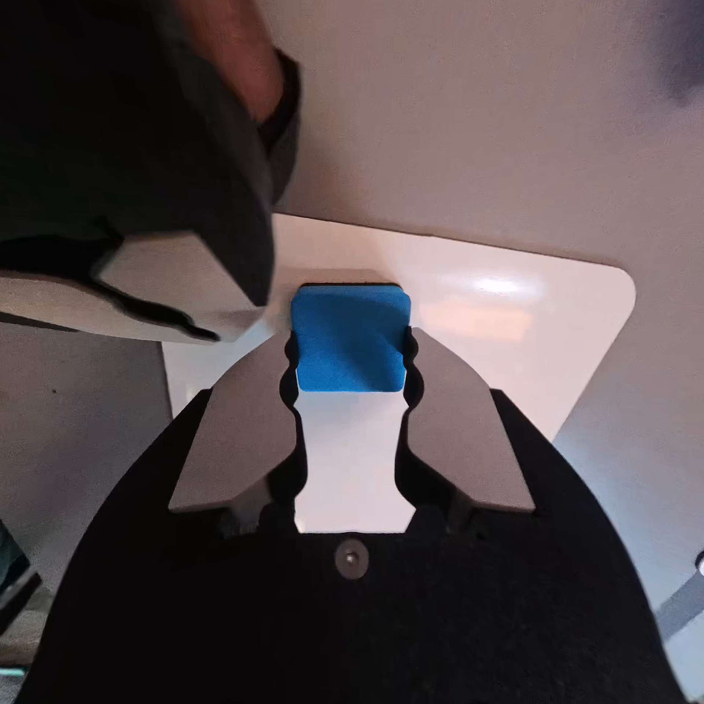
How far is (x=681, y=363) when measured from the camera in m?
0.162

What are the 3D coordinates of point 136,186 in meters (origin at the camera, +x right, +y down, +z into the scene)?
(-0.030, -0.023, 0.041)

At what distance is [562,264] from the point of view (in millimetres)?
137

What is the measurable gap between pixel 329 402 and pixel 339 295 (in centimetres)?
7.2

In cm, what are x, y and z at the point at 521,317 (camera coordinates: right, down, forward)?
(8.5, -1.7, 14.9)

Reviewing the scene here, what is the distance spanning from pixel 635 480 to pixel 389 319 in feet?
0.725

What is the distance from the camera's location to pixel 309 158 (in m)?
0.118

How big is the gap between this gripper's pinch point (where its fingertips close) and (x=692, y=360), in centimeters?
18.7

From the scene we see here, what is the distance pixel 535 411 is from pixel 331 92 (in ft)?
0.616

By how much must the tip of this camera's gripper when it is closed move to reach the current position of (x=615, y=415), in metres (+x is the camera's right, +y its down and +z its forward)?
(0.159, 0.047, 0.034)

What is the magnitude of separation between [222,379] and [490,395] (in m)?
0.085

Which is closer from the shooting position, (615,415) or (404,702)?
(404,702)

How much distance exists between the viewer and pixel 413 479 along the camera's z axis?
7.1 centimetres

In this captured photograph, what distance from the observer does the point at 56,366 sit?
0.158m

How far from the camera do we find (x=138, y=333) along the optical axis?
0.333 feet

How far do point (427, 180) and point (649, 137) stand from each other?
0.285 feet

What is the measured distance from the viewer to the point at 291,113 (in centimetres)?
7.2

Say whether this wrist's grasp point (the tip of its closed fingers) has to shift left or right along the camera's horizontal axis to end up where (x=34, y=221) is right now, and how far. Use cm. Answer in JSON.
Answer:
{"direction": "left", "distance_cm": 4.4}

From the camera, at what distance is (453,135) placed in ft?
0.377

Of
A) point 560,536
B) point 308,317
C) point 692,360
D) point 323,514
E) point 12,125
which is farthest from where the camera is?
point 323,514

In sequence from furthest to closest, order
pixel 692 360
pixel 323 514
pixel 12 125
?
pixel 323 514, pixel 692 360, pixel 12 125

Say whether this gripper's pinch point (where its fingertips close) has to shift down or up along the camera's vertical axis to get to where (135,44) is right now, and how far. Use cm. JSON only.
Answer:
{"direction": "up", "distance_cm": 2.1}

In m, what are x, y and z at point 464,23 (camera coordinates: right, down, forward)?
(0.038, -0.112, 0.101)

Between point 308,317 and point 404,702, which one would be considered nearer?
point 404,702

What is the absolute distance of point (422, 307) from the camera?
0.146 metres

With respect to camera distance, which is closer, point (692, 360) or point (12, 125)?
point (12, 125)

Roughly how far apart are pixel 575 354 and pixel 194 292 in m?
0.182
